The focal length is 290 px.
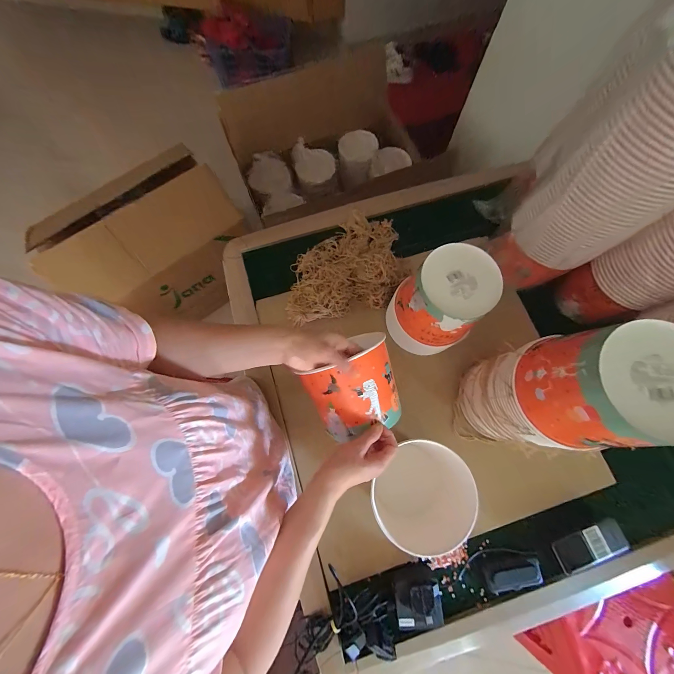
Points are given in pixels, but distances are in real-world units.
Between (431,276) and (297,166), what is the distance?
94.5cm

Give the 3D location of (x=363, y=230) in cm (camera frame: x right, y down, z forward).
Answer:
(6.5, -26.3, 71.7)

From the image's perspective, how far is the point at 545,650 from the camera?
76.2 cm

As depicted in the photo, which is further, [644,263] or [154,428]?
[644,263]

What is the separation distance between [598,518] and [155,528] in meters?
0.729

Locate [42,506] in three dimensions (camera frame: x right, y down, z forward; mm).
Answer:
(-172, 99, 170)

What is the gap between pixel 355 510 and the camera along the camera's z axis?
547mm

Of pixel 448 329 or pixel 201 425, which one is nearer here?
pixel 201 425

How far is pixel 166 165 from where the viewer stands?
3.568 ft

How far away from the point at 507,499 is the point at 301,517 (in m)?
0.444

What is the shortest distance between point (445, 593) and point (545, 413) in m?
0.415

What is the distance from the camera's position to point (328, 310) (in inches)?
25.43

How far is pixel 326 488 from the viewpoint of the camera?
0.376m

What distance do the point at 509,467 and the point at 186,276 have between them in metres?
1.238

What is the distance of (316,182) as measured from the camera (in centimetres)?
117.9

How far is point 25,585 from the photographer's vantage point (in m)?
0.151

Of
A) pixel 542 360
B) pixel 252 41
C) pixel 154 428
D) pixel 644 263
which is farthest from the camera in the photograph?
pixel 252 41

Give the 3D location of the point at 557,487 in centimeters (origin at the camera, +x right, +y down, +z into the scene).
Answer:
(43.6, 29.7, 57.3)

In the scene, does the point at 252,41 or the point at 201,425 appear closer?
the point at 201,425

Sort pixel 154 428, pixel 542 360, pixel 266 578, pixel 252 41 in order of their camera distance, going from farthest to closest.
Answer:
1. pixel 252 41
2. pixel 542 360
3. pixel 266 578
4. pixel 154 428

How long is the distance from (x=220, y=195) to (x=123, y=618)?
1171 millimetres

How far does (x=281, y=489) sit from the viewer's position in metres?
0.445

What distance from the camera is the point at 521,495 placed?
1.875 ft
